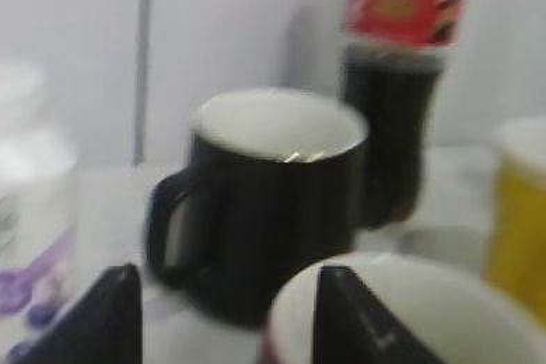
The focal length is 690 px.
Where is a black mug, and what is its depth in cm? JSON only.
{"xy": [265, 192], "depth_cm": 29.4}
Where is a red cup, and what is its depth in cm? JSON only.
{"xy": [471, 325], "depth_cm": 21.7}
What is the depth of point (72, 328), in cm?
9.4
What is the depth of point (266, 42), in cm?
46.4
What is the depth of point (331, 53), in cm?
48.0
